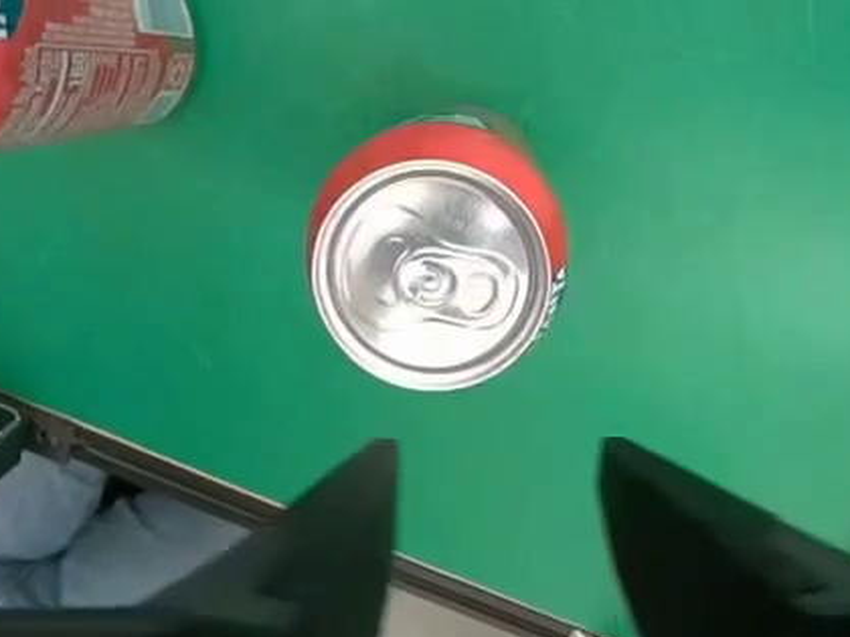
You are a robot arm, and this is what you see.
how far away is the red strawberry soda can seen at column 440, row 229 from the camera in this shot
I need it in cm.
14.5
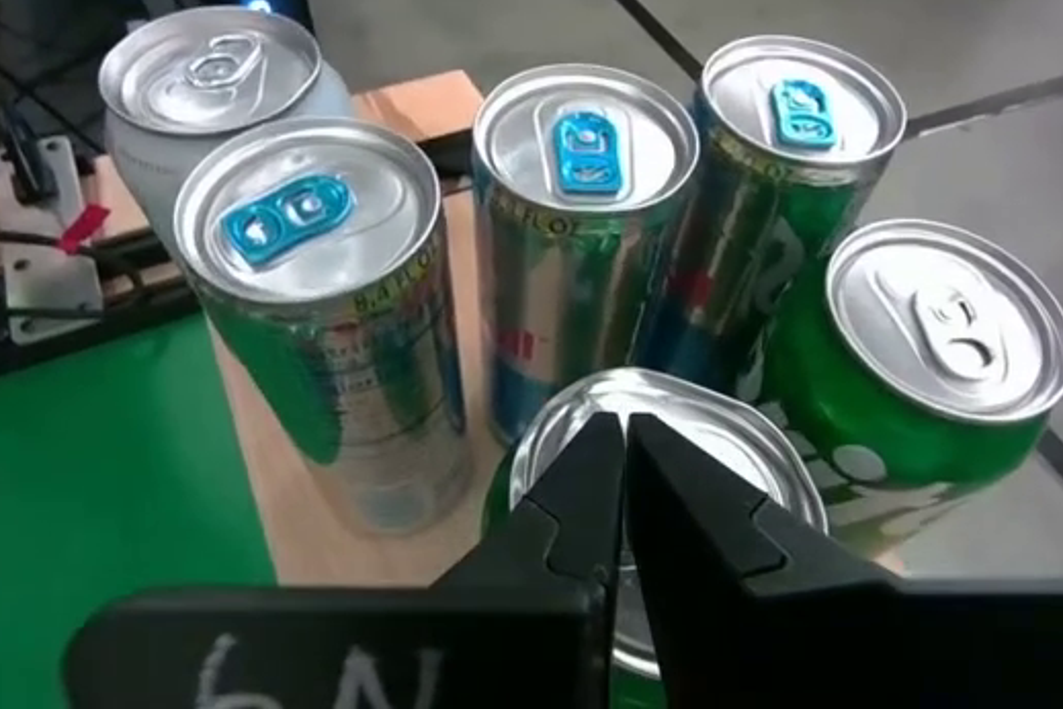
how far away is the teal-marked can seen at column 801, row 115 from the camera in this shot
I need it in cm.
16.2
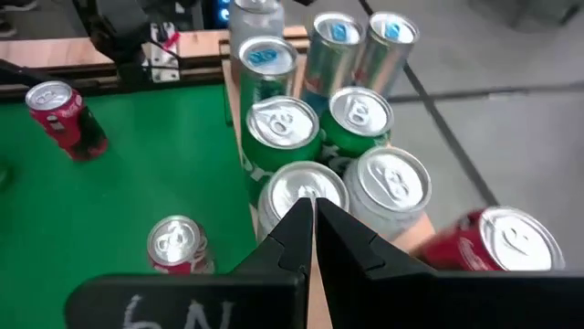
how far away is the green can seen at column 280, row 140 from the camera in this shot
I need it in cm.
22.4
